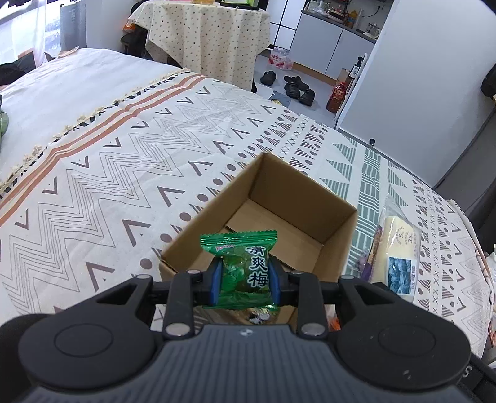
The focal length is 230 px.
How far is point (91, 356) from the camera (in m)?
0.040
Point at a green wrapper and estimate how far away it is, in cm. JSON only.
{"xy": [243, 252], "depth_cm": 13.8}
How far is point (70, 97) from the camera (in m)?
0.473
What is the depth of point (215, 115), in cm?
52.8
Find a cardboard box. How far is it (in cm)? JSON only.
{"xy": [271, 195], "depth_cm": 33.1}
